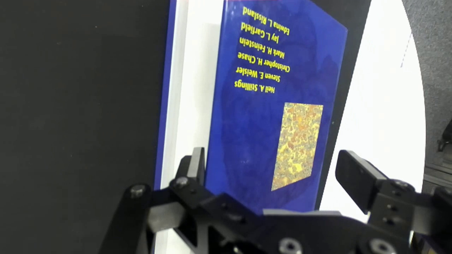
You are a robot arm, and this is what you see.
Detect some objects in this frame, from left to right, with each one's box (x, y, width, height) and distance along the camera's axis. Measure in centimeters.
black object: [0, 0, 170, 254], 17.2 cm
black object: [99, 148, 353, 106], 8.9 cm
blue book: [206, 0, 141, 214], 18.7 cm
black object: [312, 0, 59, 209], 29.6 cm

